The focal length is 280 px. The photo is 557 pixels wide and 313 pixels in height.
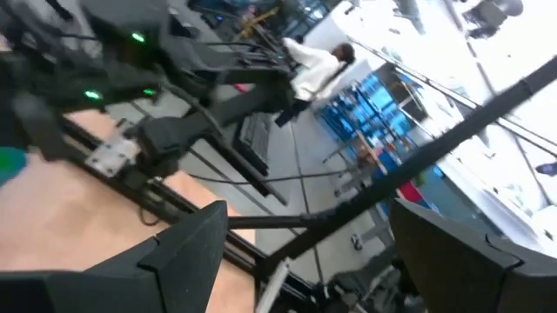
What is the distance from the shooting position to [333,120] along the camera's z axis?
5.35 meters

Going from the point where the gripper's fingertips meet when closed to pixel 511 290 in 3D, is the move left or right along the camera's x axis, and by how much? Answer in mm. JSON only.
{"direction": "right", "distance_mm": 36}

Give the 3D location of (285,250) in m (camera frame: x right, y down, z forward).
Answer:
(0.010, 0.212, 0.652)

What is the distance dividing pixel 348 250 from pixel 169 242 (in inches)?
160.49

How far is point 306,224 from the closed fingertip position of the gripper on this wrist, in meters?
0.51

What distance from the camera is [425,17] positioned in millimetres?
3810

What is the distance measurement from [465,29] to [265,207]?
332.2 cm

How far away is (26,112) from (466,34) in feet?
14.17

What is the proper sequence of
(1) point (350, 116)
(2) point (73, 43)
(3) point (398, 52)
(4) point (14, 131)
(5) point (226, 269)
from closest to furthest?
(4) point (14, 131), (2) point (73, 43), (5) point (226, 269), (3) point (398, 52), (1) point (350, 116)

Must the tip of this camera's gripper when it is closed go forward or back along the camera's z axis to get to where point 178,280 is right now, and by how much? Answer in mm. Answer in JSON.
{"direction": "back", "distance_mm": 42}

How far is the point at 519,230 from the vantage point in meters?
4.25

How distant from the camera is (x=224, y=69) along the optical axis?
1.288ft

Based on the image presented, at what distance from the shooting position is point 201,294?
81 mm

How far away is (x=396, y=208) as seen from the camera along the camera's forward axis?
0.331 ft

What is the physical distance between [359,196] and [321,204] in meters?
3.66

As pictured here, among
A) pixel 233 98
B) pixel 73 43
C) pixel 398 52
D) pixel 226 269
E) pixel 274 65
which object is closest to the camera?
pixel 73 43

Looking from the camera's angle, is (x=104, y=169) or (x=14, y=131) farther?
(x=104, y=169)

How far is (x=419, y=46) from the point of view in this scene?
4.31m

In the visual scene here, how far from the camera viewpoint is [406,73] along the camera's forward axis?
4.60 meters

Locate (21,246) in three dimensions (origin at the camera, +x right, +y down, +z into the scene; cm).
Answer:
(-33.5, 11.3, 36.1)

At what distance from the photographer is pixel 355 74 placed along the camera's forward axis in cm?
500.3

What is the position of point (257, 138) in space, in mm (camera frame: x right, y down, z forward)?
(-83, -73, 994)

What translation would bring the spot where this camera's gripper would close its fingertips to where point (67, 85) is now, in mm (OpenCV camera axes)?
(-226, -94, 173)

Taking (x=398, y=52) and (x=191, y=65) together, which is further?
(x=398, y=52)

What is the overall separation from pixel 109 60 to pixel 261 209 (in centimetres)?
248.7

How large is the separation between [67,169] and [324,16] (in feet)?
16.39

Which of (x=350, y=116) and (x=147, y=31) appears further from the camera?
(x=350, y=116)
